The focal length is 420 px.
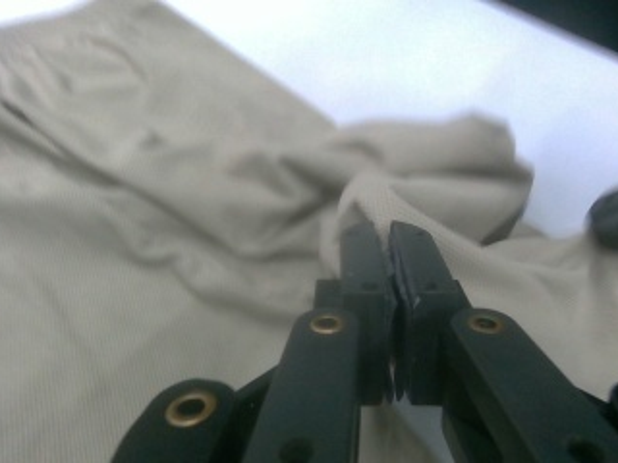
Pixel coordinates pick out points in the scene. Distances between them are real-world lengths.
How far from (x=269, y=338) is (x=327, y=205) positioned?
0.062 m

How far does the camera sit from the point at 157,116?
0.230m

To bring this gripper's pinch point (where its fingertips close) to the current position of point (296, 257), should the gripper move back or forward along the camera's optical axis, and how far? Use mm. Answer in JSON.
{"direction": "forward", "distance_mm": 73}

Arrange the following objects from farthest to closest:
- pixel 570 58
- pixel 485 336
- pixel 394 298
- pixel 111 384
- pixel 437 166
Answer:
pixel 570 58
pixel 437 166
pixel 111 384
pixel 394 298
pixel 485 336

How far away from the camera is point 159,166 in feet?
0.666

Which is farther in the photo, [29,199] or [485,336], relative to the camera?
[29,199]

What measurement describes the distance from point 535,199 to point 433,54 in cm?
14.8

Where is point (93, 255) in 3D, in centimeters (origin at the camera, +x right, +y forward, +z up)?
(-8.8, 17.9, -1.0)

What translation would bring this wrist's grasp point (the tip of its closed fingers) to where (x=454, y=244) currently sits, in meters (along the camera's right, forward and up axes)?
(0.034, 0.035, 0.003)

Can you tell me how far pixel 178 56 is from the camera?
27.2cm

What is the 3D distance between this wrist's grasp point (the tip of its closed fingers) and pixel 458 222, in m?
0.070

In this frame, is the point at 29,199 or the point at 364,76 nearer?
the point at 29,199

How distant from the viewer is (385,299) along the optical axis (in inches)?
3.14

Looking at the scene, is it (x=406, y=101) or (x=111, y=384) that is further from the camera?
(x=406, y=101)

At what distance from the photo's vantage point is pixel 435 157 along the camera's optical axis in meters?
0.178

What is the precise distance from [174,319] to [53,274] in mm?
52

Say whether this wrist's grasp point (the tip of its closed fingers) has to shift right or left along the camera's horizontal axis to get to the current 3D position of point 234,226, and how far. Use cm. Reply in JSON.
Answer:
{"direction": "left", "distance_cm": 5.1}

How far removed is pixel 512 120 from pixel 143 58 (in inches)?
9.44

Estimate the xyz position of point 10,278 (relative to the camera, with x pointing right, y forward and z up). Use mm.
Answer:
(-115, 171, -18)

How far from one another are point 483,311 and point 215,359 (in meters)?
0.111

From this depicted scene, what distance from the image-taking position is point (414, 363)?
3.09 inches

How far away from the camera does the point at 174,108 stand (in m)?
0.236

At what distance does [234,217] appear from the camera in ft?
0.620

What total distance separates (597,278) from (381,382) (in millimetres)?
135

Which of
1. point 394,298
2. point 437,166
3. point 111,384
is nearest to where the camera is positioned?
point 394,298

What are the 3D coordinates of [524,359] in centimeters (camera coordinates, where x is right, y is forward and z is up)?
(3.2, 6.0, -1.9)

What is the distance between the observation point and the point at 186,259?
0.593ft
